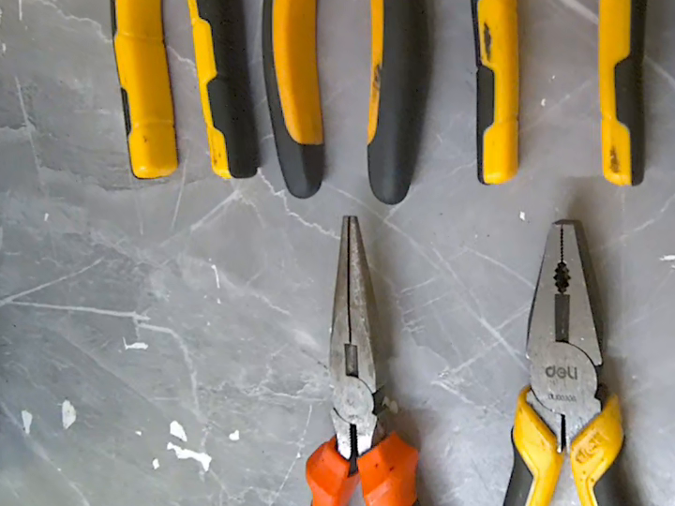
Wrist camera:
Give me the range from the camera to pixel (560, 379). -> Approximately 0.185 metres.
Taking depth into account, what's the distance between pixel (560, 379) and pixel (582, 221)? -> Approximately 0.046 metres.
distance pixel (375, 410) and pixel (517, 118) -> Approximately 0.106 metres.
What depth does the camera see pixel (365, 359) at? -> Approximately 0.223 metres.
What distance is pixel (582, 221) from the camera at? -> Approximately 0.187 metres.
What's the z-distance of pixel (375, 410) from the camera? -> Approximately 0.225 metres.
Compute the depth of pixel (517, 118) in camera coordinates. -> Approximately 0.193 metres.
